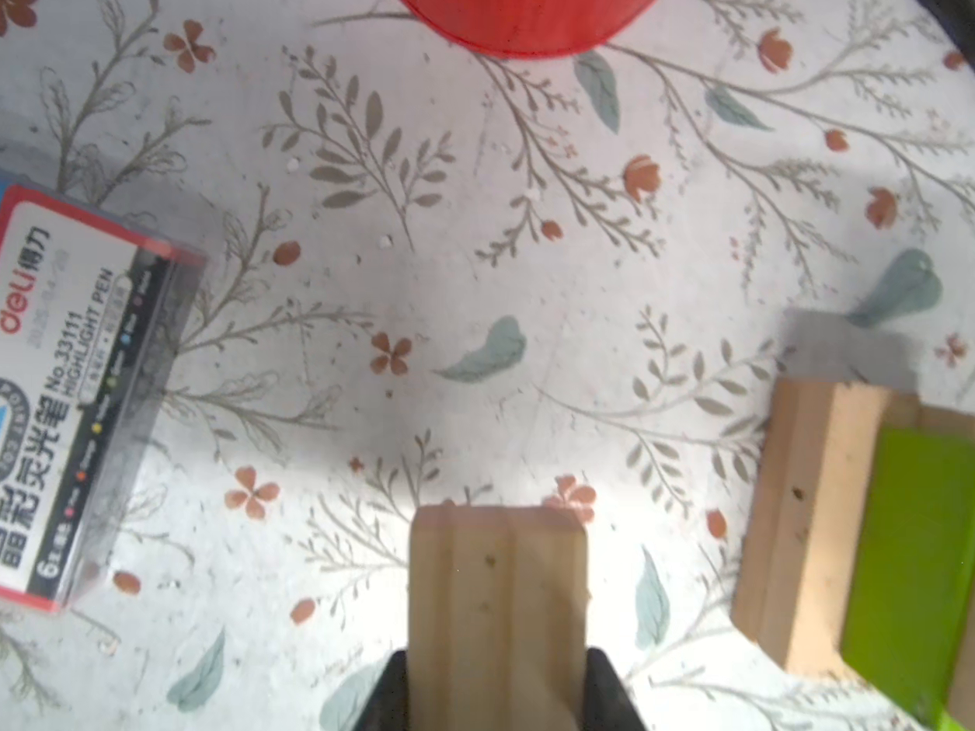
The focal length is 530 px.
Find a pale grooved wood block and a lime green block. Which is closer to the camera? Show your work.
Pale grooved wood block: pixel (497, 581), depth ≈ 8.3 cm
Lime green block: pixel (932, 487), depth ≈ 12.1 cm
Comparison: 8.3 < 12.1
Answer: pale grooved wood block
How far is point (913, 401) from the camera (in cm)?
13.8
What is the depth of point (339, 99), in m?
0.14
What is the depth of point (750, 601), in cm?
16.0
